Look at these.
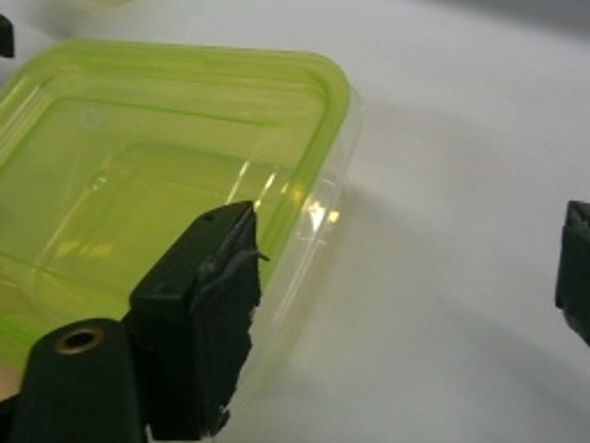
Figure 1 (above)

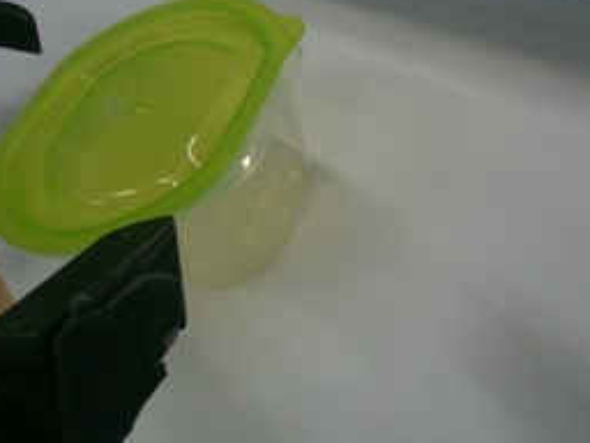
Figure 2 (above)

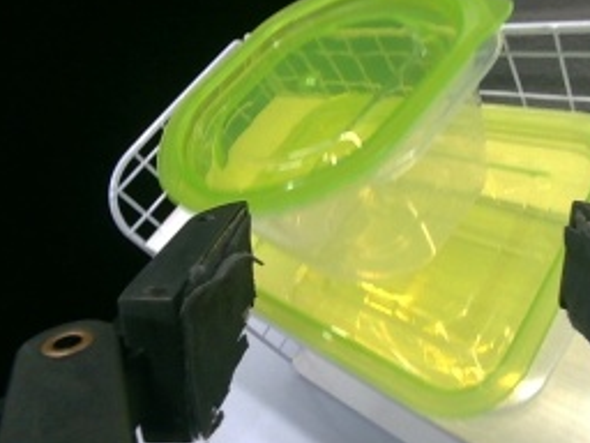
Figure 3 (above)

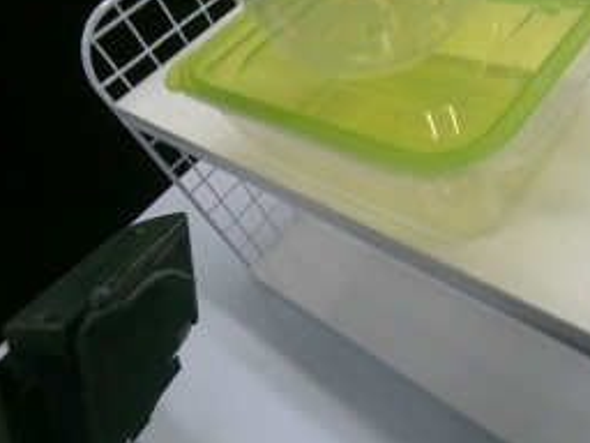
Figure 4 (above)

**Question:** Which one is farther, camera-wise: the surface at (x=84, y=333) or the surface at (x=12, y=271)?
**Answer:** surface at (x=12, y=271)

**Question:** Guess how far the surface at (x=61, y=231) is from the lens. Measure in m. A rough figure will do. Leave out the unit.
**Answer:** 1.10

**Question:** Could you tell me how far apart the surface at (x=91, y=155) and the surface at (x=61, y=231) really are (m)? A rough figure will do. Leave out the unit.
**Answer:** 0.17

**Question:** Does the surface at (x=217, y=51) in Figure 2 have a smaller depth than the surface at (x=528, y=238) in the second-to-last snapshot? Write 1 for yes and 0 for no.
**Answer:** 0

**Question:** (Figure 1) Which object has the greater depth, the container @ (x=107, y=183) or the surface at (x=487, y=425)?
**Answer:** container @ (x=107, y=183)

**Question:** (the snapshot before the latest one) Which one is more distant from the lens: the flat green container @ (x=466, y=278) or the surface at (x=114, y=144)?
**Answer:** surface at (x=114, y=144)

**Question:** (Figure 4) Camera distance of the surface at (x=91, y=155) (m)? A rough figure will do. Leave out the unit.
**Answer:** 1.13

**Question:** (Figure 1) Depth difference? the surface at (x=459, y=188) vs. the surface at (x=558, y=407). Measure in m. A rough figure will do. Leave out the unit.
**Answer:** 0.04

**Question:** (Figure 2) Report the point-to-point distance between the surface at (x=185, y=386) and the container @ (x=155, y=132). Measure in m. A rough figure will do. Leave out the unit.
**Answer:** 0.09

